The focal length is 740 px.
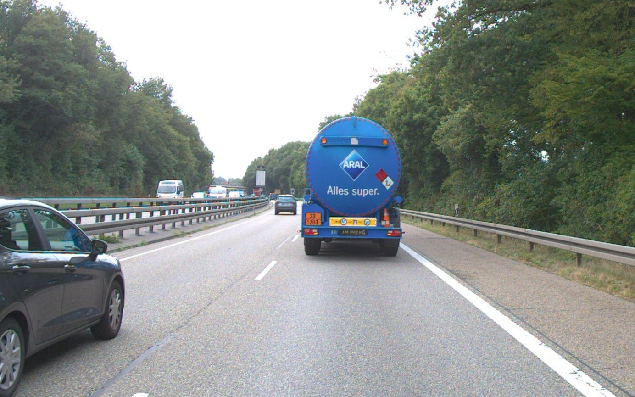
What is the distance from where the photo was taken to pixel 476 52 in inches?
1098

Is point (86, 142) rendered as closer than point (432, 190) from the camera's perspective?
No

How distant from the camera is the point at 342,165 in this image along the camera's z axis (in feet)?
57.2

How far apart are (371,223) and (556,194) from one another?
12.6 m

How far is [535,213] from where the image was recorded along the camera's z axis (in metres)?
31.4

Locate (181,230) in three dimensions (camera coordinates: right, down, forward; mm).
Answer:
(-5389, 1225, 29908)

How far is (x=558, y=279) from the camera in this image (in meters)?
14.0

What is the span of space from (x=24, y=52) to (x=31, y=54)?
8.13 ft

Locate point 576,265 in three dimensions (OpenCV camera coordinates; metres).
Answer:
(5.54, 1.37, 15.49)

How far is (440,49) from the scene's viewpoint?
104 feet

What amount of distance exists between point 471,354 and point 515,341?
34.8 inches

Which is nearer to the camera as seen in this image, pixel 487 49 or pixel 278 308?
pixel 278 308

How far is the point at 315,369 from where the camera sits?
663cm

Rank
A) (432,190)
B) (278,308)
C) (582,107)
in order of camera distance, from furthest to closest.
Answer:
(432,190) > (582,107) > (278,308)

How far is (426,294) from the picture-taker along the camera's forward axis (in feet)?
37.8

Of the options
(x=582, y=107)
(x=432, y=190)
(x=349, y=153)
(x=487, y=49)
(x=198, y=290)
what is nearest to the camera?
(x=198, y=290)

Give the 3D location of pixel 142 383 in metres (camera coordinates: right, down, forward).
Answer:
(-1.43, 1.44, 6.18)

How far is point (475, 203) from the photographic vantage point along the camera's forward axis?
40.7m

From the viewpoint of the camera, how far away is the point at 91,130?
78199 millimetres

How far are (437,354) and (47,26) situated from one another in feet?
192

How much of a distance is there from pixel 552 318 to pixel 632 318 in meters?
1.04

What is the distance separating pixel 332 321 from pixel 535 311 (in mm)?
2953

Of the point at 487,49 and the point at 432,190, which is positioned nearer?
the point at 487,49
